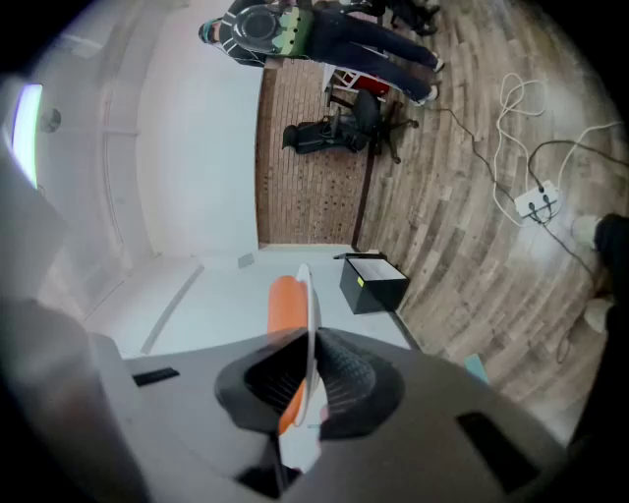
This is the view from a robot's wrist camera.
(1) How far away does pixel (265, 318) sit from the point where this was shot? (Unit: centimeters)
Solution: 111.6 cm
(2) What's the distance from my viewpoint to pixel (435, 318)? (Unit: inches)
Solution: 33.2 in
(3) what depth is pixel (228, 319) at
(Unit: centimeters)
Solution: 104.4 cm
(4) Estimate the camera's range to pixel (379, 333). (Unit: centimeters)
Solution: 104.6 cm
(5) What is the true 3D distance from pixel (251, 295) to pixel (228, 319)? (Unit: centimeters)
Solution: 32.7 cm
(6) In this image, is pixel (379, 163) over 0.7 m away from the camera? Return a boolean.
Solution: true
